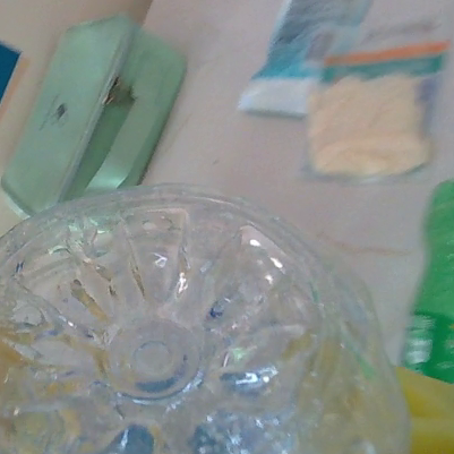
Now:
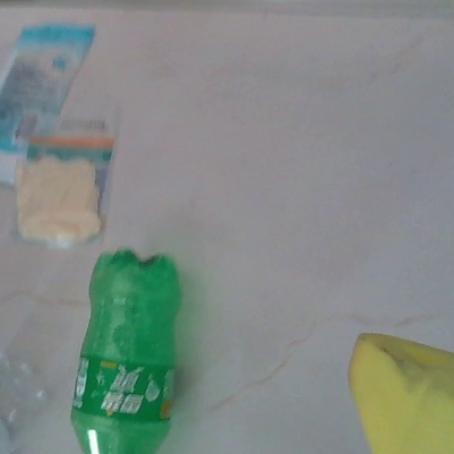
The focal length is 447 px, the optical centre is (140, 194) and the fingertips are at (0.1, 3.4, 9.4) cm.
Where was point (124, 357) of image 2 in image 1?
out of view
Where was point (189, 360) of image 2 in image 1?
out of view
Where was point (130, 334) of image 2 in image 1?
out of view
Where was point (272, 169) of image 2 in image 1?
out of view
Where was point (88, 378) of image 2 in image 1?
[434, 343]
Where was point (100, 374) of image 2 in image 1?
[451, 340]
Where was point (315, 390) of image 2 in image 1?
out of view
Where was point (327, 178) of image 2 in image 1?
out of view
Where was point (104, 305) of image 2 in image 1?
[452, 248]
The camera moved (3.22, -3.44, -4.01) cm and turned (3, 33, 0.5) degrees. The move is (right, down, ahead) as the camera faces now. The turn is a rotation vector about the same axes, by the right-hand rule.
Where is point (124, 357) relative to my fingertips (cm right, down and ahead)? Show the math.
In image 1: out of view, so can't triangulate
Depth by eye ≈ 25.6 cm
Right of the camera = (x - centre x) × depth / focal length = (124 - 140) × 25.6 / 447 = -0.9 cm
Down from the camera = (y - centre y) × depth / focal length = (357 - 194) × 25.6 / 447 = 9.3 cm
From the fingertips = (right, down, depth) - fingertips = (-0.9, 9.3, 25.6) - (0.1, 3.4, 9.4) = (-1.0, 5.9, 16.2) cm
If I closed now, would that point be between the fingertips? no
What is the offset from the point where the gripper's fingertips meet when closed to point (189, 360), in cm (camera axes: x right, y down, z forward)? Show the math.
In image 1: out of view, so can't triangulate
Depth by eye ≈ 29.8 cm
Right of the camera = (x - centre x) × depth / focal length = (189 - 140) × 29.8 / 447 = 3.3 cm
Down from the camera = (y - centre y) × depth / focal length = (360 - 194) × 29.8 / 447 = 11.1 cm
From the fingertips = (right, down, depth) - fingertips = (3.3, 11.1, 29.8) - (0.1, 3.4, 9.4) = (3.2, 7.7, 20.4) cm
If I closed now, would that point be between the fingertips? no
